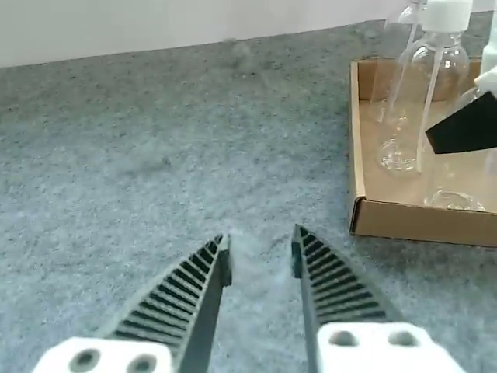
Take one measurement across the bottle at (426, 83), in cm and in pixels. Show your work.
Real size: about 4.1 cm
Edges: (395, 70), (457, 97)
Apparent size = sqrt((457 - 395)^2 + (97 - 70)^2) = 68 px
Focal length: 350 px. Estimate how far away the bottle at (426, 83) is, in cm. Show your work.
Distance = focal length * real size / apparent size = 350 * 4.1 / 68 = 21.1 cm
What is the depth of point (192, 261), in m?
0.114
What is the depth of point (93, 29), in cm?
42.2
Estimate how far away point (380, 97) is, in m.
0.299
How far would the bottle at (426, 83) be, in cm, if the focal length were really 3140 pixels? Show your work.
Distance = focal length * real size / apparent size = 3140 * 4.1 / 68 = 189.3 cm
